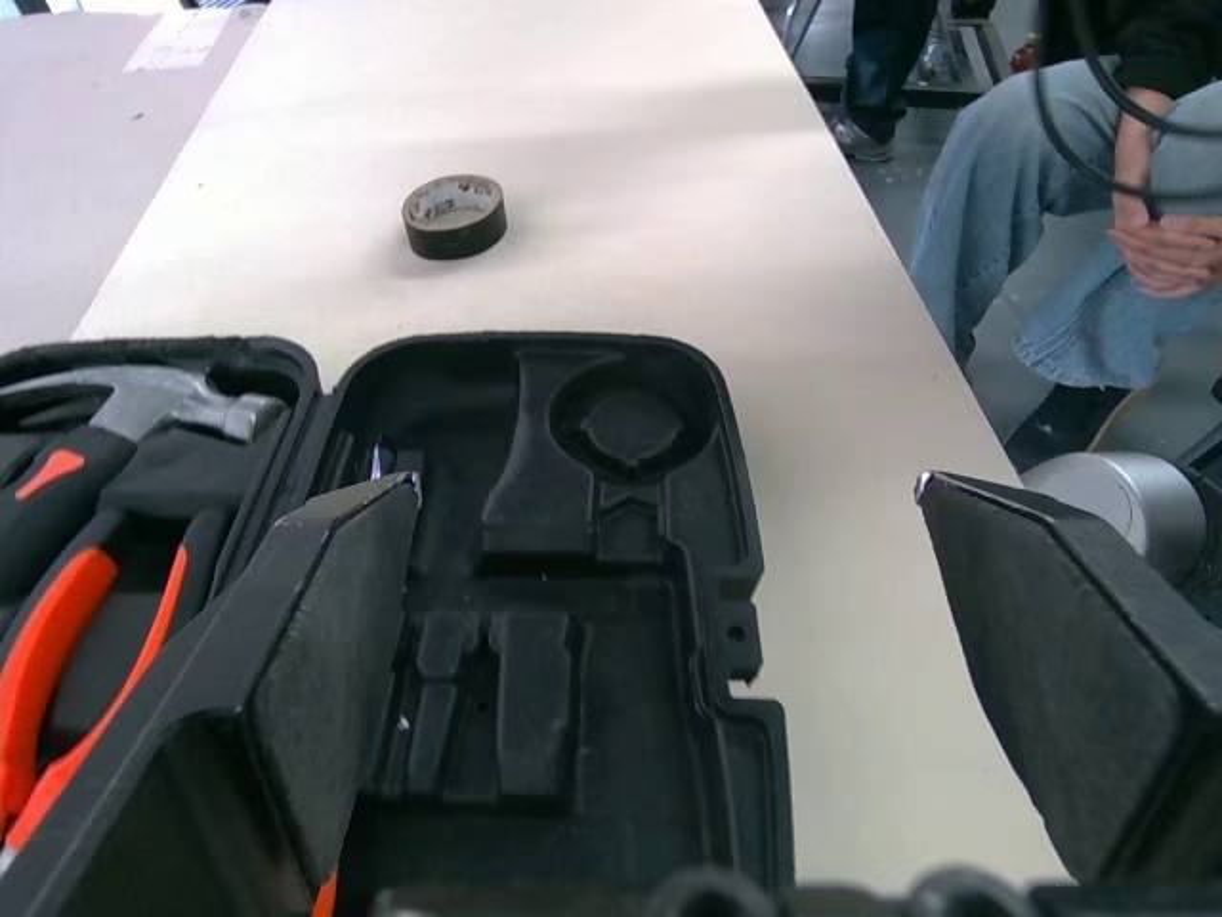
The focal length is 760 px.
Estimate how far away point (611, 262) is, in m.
0.359
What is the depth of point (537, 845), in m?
0.181
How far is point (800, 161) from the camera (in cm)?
41.7
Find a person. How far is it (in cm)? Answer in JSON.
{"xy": [995, 188], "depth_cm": 86.7}
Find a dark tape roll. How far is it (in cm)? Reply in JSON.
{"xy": [453, 214], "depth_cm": 36.8}
